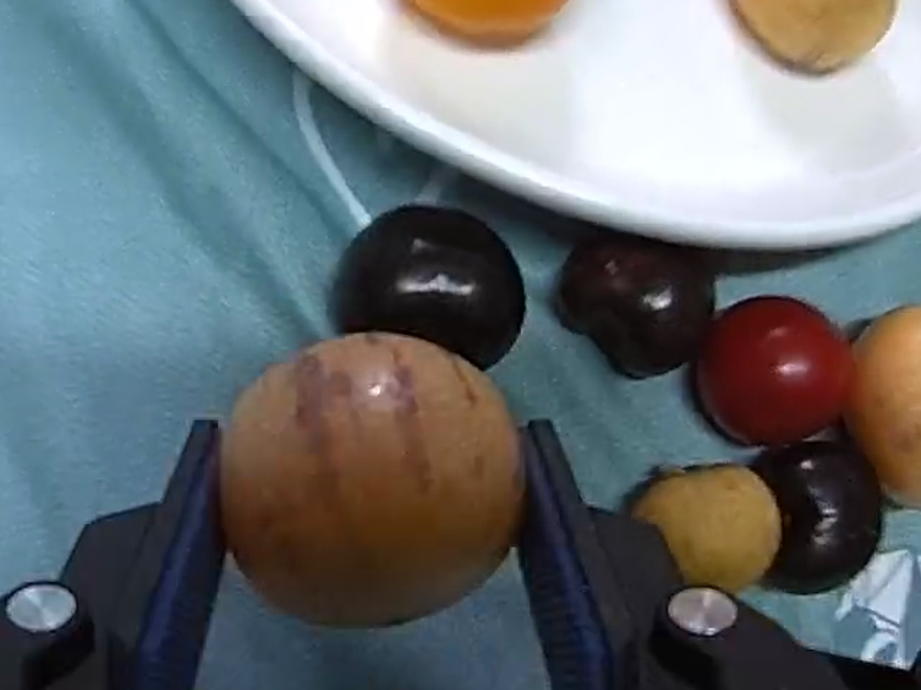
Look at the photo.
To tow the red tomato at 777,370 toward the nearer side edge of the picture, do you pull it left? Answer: no
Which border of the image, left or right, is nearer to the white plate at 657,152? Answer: right
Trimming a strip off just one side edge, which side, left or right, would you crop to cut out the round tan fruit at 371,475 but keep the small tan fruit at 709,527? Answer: left
